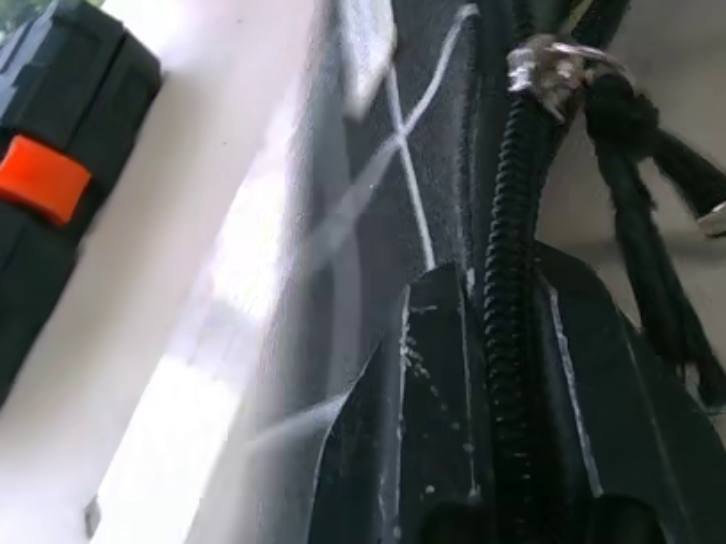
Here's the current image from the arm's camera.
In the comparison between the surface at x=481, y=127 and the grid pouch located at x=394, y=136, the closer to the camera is the surface at x=481, y=127.
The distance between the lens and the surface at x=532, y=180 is 80 mm.
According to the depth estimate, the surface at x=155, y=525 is 208 mm from the camera.
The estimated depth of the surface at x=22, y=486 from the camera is 274 mm.
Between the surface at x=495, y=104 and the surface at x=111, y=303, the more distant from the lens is the surface at x=111, y=303.
